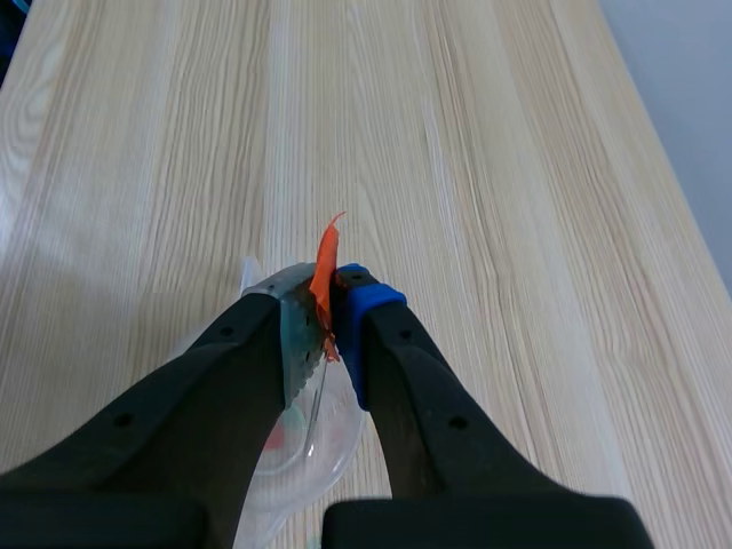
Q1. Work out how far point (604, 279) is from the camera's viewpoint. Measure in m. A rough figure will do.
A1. 0.37

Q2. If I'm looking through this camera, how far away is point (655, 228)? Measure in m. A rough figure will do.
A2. 0.41

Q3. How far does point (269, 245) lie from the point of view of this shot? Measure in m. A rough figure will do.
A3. 0.33

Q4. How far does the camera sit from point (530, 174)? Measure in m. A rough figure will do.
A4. 0.41

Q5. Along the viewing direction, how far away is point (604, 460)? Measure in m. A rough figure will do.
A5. 0.31

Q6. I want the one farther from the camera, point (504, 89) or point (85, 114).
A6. point (504, 89)

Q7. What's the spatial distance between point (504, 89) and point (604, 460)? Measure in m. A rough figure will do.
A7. 0.35

